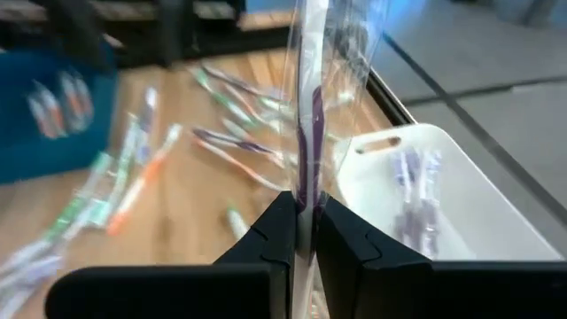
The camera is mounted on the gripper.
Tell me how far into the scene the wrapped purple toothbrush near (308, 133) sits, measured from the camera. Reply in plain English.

Depth: 94 mm.

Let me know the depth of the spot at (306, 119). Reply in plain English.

Approximately 94 mm.

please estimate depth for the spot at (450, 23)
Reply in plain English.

I'd say 2504 mm.

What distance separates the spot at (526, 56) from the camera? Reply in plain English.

Close to 2141 mm.

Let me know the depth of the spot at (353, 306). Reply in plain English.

About 64 mm from the camera.

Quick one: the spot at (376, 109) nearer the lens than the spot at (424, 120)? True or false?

true

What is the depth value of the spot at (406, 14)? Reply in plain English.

Its depth is about 2620 mm.

